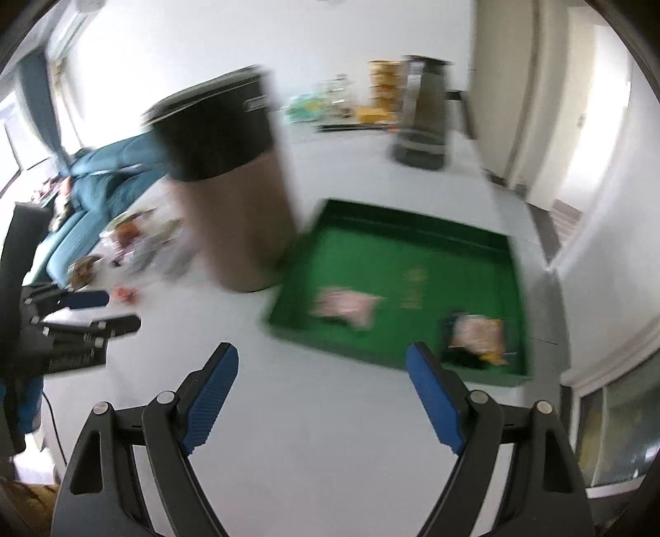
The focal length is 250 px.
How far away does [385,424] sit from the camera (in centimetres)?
20.9

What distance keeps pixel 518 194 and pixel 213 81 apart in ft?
8.231

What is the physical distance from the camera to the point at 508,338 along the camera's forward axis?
220 mm

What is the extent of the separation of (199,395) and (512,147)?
8.638ft

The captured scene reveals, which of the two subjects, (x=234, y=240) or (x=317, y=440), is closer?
(x=317, y=440)

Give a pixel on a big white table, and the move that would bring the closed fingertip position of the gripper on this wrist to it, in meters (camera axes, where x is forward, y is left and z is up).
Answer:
[338, 434], offset (0.078, -0.013, -0.113)

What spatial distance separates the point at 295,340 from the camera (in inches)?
9.98

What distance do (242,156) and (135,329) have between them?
0.577ft

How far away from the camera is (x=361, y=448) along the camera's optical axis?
0.197 meters

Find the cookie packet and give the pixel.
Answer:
(477, 335)

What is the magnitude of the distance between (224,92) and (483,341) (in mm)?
330

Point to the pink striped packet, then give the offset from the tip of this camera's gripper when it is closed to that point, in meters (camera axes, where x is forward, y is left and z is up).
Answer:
[345,304], offset (0.141, -0.022, 0.007)

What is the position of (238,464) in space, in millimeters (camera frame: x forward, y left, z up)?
(189, 84, -184)

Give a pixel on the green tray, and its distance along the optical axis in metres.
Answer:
(413, 231), 0.355 metres

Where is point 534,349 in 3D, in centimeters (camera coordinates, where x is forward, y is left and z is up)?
(92.5, -108.1, -37.5)

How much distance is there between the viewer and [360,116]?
0.648 metres

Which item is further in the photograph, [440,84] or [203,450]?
[440,84]

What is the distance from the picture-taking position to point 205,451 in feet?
0.638

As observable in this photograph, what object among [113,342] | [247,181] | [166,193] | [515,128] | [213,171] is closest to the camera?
[213,171]

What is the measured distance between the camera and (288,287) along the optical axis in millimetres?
289

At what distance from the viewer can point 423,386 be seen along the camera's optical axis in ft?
0.297
